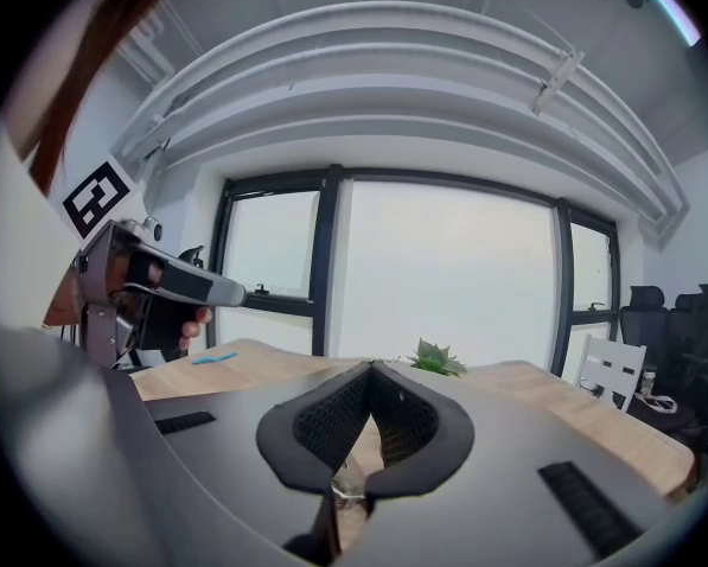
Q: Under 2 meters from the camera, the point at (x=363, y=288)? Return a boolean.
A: true
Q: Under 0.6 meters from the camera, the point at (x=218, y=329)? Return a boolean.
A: false
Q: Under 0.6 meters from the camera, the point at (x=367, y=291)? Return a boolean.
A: false
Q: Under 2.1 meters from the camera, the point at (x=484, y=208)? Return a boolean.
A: true
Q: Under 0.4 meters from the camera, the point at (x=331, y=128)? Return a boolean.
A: false
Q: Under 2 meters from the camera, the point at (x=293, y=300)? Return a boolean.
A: true
